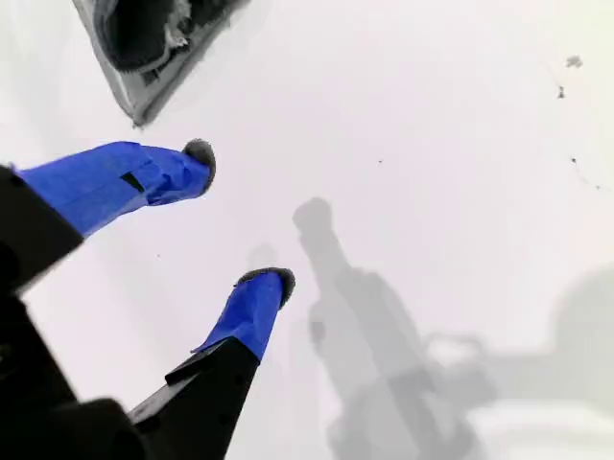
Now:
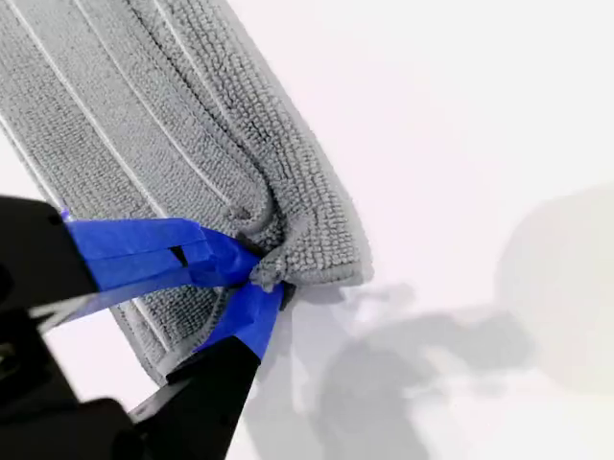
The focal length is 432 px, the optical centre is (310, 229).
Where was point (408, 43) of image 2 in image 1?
out of view
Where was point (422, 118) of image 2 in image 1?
out of view
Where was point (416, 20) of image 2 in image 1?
out of view
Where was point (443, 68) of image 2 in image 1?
out of view
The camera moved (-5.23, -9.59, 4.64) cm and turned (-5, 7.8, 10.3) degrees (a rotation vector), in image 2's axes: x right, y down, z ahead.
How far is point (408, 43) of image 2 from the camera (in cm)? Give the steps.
Same point in image 1: out of view, so can't triangulate
Estimated depth: about 12.3 cm
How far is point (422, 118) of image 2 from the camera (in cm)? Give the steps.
Same point in image 1: out of view, so can't triangulate
Estimated depth: about 12.3 cm
